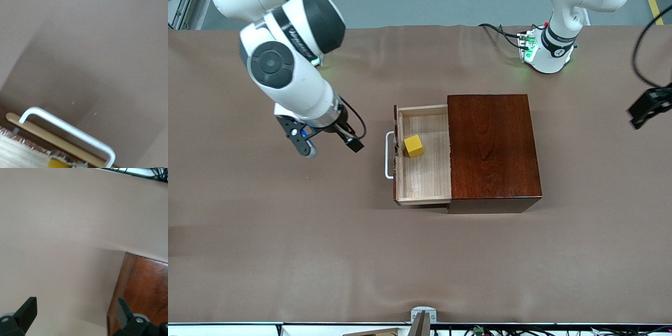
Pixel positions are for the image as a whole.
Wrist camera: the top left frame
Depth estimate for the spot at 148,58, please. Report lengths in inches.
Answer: 17.9in.
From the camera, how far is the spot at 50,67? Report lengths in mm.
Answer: 459mm.
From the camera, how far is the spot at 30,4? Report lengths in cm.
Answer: 42.9cm.
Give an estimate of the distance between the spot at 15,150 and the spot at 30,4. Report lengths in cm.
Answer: 26.5cm.
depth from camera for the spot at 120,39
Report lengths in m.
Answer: 0.445m.
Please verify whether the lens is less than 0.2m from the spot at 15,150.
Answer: Nope.
